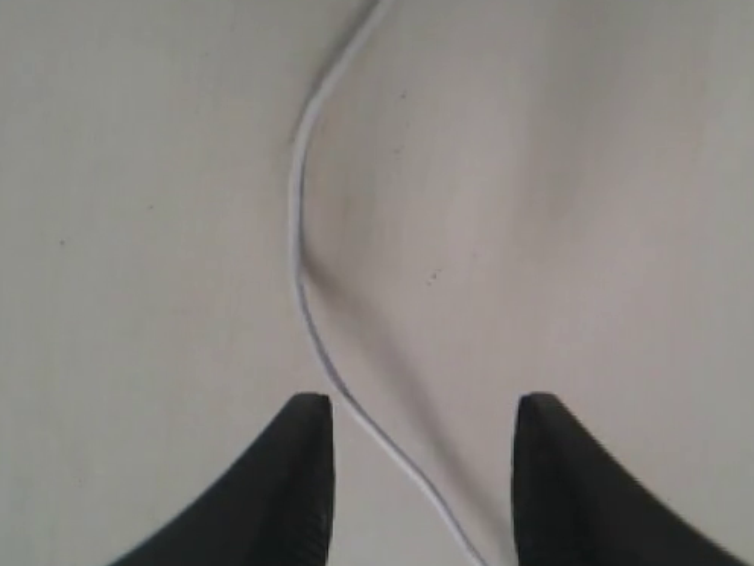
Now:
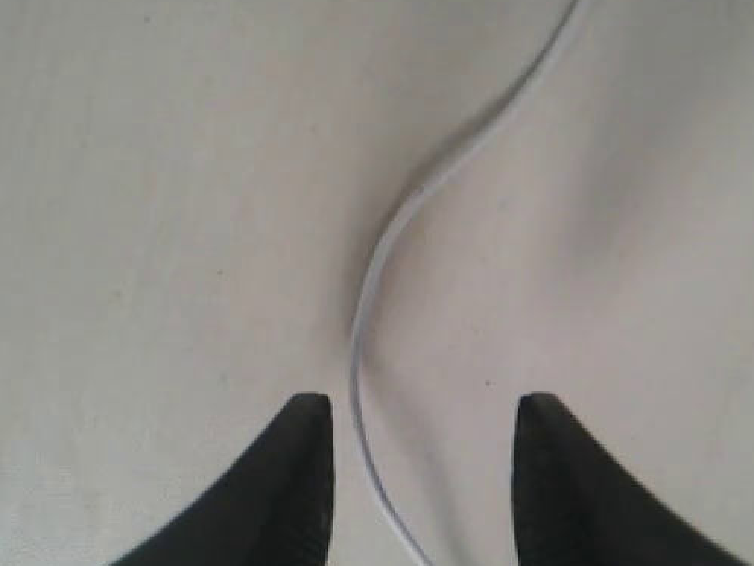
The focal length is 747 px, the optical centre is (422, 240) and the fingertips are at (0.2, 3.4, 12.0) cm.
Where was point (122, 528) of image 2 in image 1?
[105, 478]
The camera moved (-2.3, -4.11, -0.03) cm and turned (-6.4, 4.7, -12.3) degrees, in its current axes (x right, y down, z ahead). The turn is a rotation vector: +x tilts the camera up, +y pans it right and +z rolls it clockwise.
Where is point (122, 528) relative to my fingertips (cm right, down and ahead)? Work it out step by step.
Match in image 1: (105, 478)
Lens distortion: small
With the camera's turn undone = (105, 478) rotated by (6.4, -4.7, 12.3) degrees = (3, 317)
Disparity in y = 317 − 528 = -211 px
Pixels from centre = 317 − 240 = 77 px
Depth = (focal length × move down − pixels from centre × move ahead) ÷ disparity = (747 × (-4.11) − 77 × (-0.03)) ÷ (-211) = (-3070.17 − (-2.31)) ÷ (-211) = -3067.86 ÷ (-211) = 14.5 cm
Right of the camera ≈ -5.7 cm
Down from the camera ≈ 5.5 cm
Offset = (right, down, depth) − fingertips = (-5.7, 5.5, 14.5) − (0.2, 3.4, 12.0) = (-5.9, 2.1, 2.5) cm
Would the fingertips close on that exact spot? no
